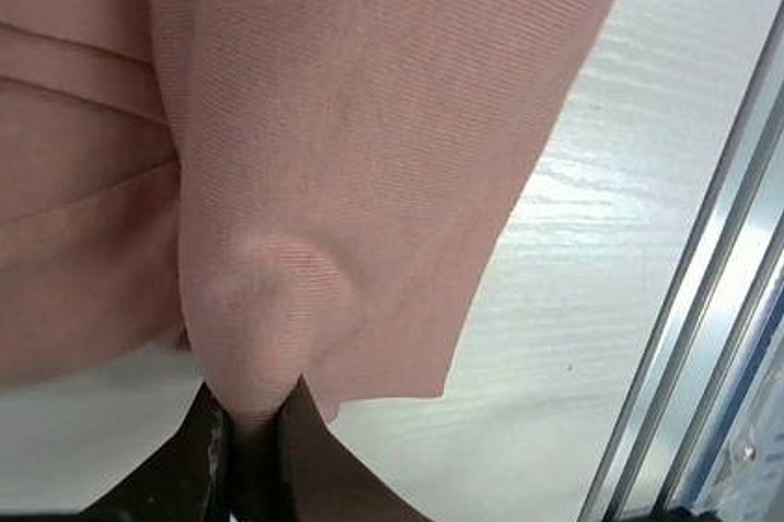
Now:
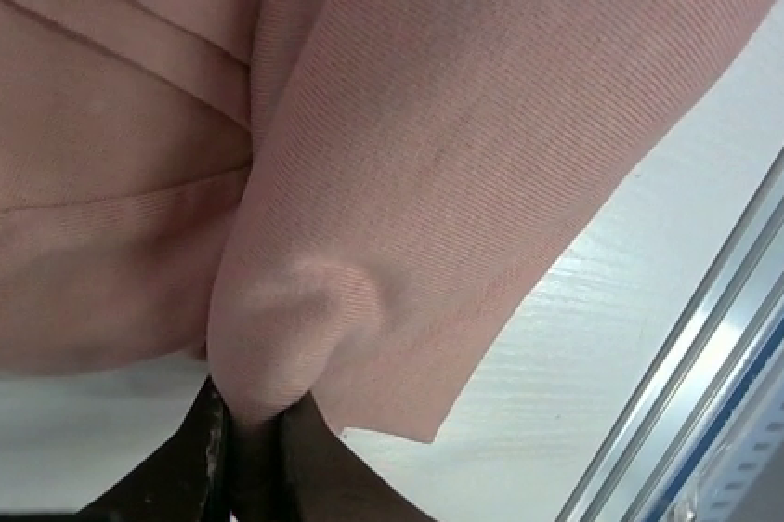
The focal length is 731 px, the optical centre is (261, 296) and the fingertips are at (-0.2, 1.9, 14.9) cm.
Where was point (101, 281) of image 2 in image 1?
[47, 290]
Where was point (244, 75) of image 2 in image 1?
[148, 73]
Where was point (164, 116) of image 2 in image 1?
[76, 126]
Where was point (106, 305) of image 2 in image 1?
[58, 311]
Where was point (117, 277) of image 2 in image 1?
[63, 285]
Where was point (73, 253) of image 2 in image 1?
[13, 269]
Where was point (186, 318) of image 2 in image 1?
[147, 312]
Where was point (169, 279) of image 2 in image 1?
[120, 279]
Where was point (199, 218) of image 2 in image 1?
[135, 216]
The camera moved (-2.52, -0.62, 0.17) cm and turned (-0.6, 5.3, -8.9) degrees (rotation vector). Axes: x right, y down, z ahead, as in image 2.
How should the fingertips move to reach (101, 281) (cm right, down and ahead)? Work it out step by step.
In image 1: (47, 290)
Lens distortion: small
With the camera's turn undone = (47, 290) rotated by (0.6, -5.3, 8.9) degrees = (-24, 243)
Disparity in x = -24 - 101 = -125 px
Pixels from centre = -24 - 261 = -285 px
Depth = (focal length * move right - pixels from centre * move ahead) / disparity = (731 * (-2.52) - (-285) * 0.17) / (-125) = (-1842.12 - (-48.45)) / (-125) = -1793.67 / (-125) = 14.3 cm
Right of the camera = (x - centre x) * depth / focal length = (101 - 261) * 14.3 / 731 = -3.1 cm
Down from the camera = (y - centre y) * depth / focal length = (281 - 296) * 14.3 / 731 = -0.3 cm
Offset = (right, down, depth) - fingertips = (-3.1, -0.3, 14.3) - (-0.2, 1.9, 14.9) = (-2.9, -2.2, -0.6) cm
Between the fingers? no
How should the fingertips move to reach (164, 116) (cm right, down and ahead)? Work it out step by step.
In image 1: (76, 126)
Lens distortion: small
With the camera's turn undone = (76, 126) rotated by (0.6, -5.3, 8.9) degrees = (32, 81)
Disparity in x = 32 - 164 = -132 px
Pixels from centre = 32 - 261 = -229 px
Depth = (focal length * move right - pixels from centre * move ahead) / disparity = (731 * (-2.52) - (-229) * 0.17) / (-132) = (-1842.12 - (-38.93)) / (-132) = -1803.19 / (-132) = 13.7 cm
Right of the camera = (x - centre x) * depth / focal length = (164 - 261) * 13.7 / 731 = -1.8 cm
Down from the camera = (y - centre y) * depth / focal length = (116 - 296) * 13.7 / 731 = -3.4 cm
Offset = (right, down, depth) - fingertips = (-1.8, -3.4, 13.7) - (-0.2, 1.9, 14.9) = (-1.6, -5.3, -1.2) cm
Between the fingers? no
